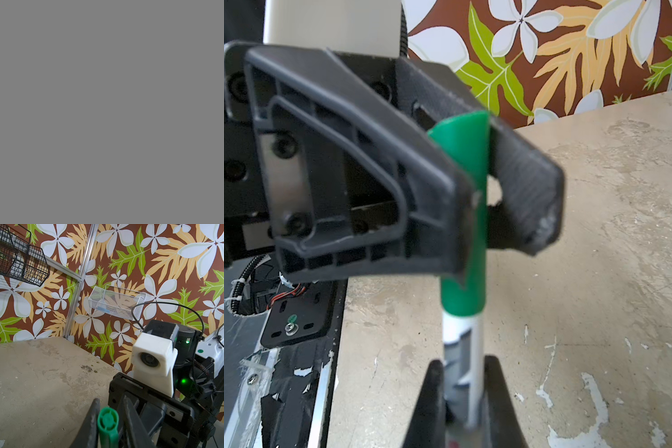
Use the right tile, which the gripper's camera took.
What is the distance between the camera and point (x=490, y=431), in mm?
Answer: 65 mm
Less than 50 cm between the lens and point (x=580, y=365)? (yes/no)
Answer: yes
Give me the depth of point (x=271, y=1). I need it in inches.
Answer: 4.1 in
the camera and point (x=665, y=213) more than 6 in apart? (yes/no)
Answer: yes
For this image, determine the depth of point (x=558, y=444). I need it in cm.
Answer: 23.3 cm
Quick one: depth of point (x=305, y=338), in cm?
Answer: 33.7 cm
